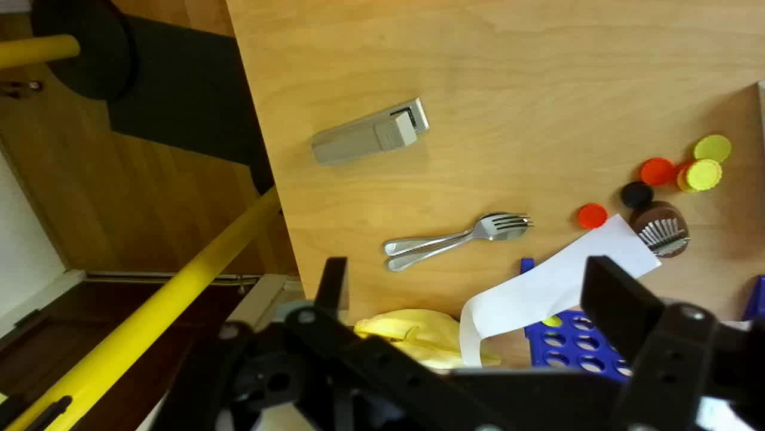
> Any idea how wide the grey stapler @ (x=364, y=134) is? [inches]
1.8 inches
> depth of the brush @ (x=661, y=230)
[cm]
48.1 centimeters
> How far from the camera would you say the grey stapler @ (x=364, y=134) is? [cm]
48.8 centimeters
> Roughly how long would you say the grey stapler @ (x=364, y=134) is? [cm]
13.9 centimeters
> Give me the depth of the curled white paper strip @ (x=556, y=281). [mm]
526 millimeters
